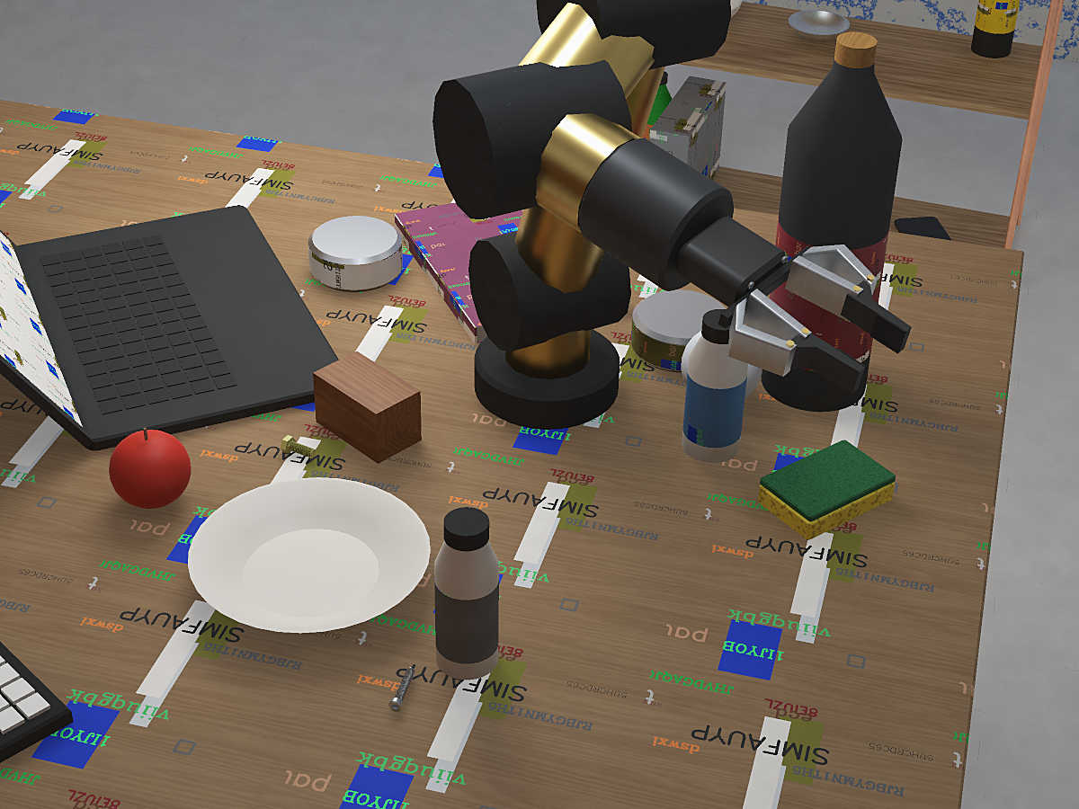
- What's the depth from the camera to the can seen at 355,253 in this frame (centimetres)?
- Around 165 cm
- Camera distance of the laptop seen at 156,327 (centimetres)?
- Around 159 cm
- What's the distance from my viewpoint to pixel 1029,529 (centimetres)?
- Around 238 cm
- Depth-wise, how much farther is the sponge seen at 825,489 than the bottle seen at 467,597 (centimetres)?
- Around 18 cm
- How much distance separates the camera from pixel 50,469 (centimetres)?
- Around 144 cm
